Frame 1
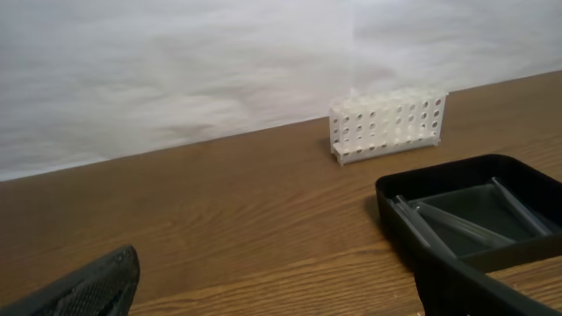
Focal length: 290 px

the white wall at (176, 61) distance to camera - 551 mm
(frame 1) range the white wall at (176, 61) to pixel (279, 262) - 430 mm
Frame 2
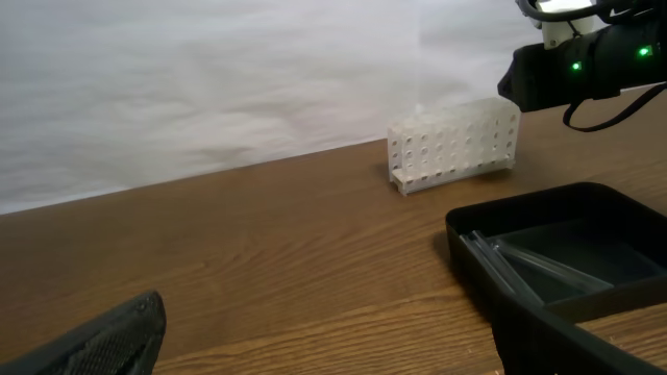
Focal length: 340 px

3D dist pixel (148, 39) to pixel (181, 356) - 460 mm
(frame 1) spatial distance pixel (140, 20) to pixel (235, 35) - 172 mm
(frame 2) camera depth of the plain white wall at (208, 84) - 559 mm
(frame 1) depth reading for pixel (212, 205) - 425 mm
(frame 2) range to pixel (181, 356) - 296 mm
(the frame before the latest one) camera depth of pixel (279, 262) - 318 mm
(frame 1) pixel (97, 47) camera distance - 519 mm
